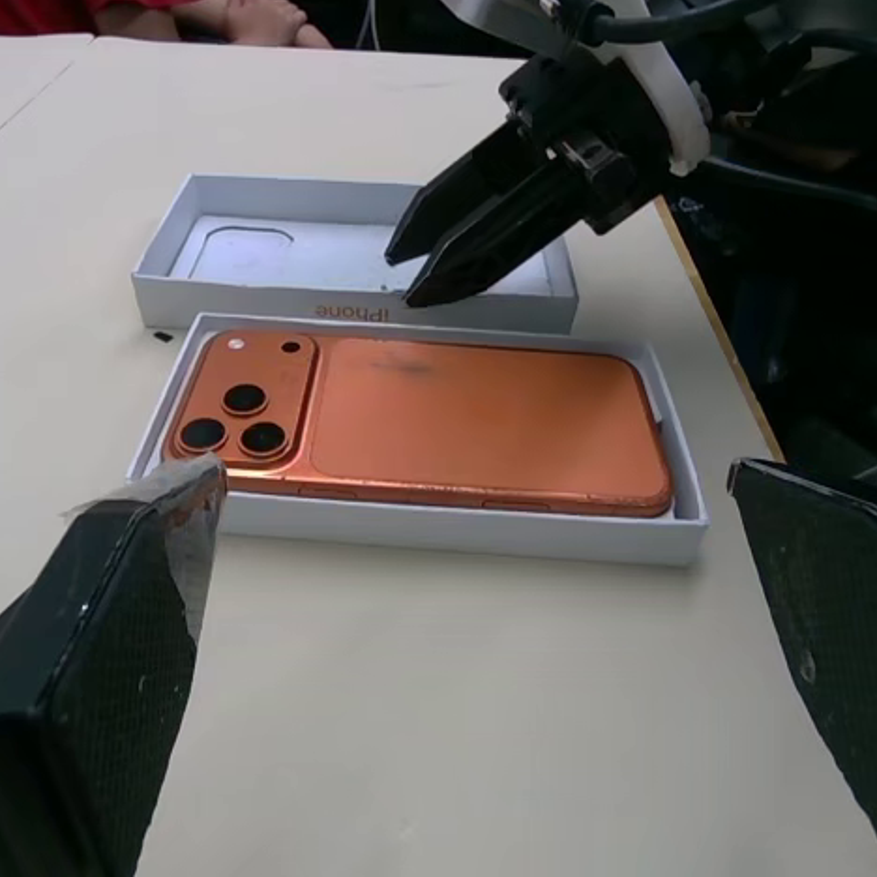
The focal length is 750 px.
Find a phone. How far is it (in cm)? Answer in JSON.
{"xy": [328, 416], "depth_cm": 24.8}
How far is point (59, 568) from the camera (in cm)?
6.8
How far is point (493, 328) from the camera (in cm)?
30.4
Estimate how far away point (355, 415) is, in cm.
24.9
